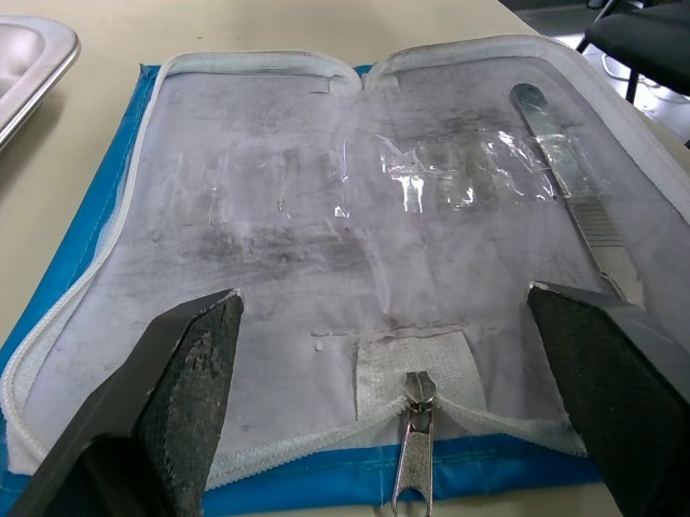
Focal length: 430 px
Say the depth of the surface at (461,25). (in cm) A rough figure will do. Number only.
22
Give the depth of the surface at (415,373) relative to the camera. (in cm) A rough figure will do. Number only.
9
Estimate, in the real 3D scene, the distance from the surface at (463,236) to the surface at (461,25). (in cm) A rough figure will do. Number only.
16
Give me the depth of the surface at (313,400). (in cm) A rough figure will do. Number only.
9
